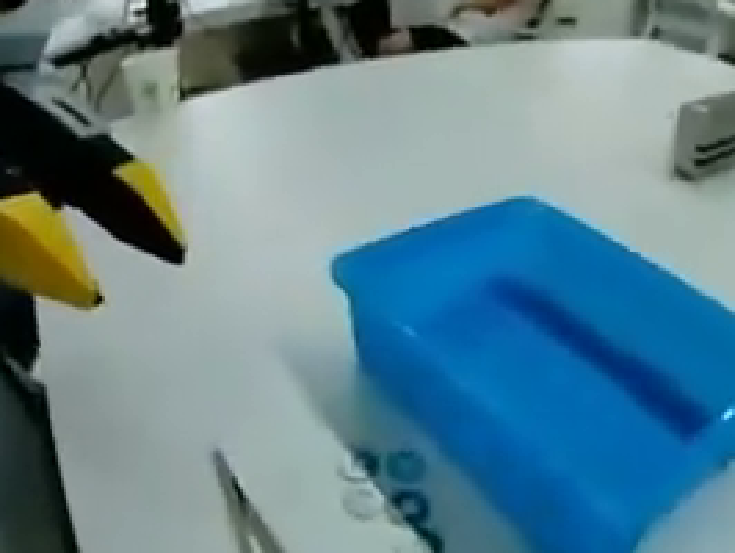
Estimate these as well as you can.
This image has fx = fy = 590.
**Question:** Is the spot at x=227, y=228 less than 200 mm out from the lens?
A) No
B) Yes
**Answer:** A)

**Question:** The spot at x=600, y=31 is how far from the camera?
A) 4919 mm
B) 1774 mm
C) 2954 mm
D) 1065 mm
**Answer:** C)

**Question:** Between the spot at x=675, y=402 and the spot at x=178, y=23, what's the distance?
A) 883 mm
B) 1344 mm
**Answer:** A)

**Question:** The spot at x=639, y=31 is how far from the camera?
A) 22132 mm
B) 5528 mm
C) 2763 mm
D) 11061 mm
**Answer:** C)

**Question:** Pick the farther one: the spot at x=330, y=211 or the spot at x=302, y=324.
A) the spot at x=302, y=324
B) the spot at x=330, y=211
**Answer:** B)

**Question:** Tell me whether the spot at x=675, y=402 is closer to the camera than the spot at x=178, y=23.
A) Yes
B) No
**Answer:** A)

